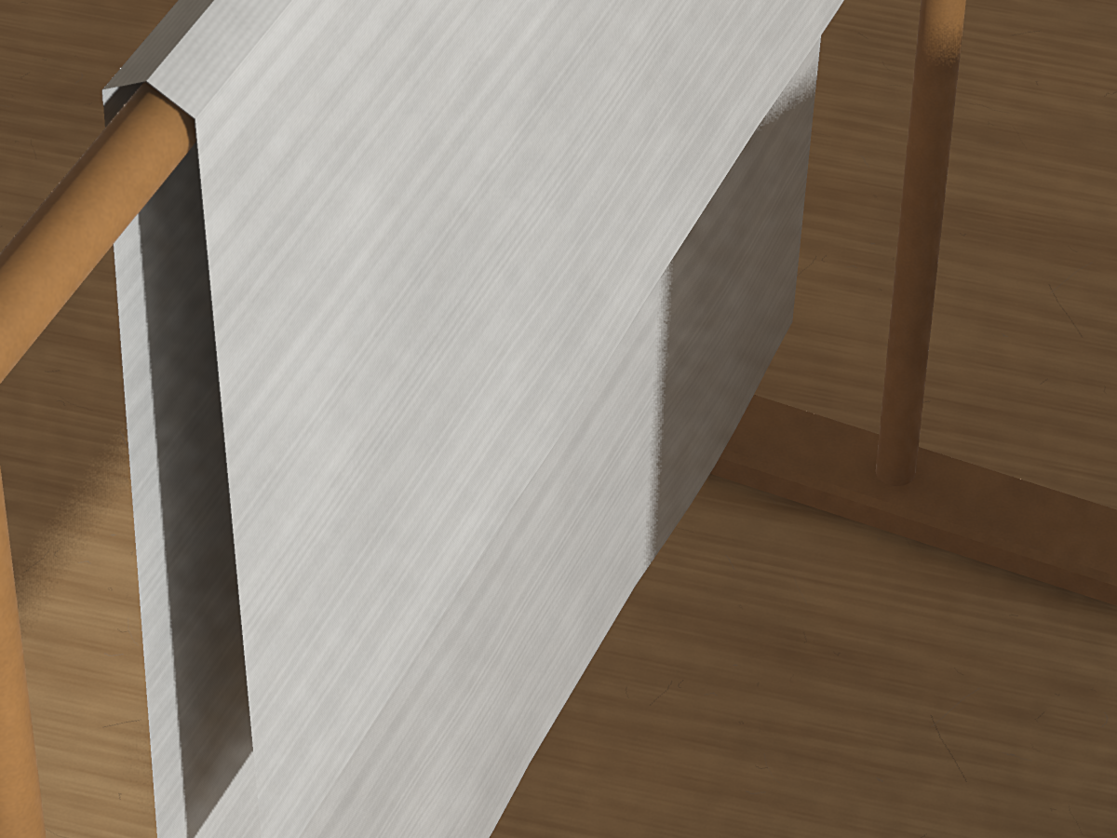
Can you tell how far point column 467, row 666 is from the camera?
87.5 cm.
In the actual world, point column 467, row 666 is how far from point column 559, row 678?
8.4 cm.
Looking at this photo, what's the depth of point column 958, row 148?
130.4 cm.
How much more remote from the camera is point column 894, row 373 than point column 366, row 466?
43.8 cm.
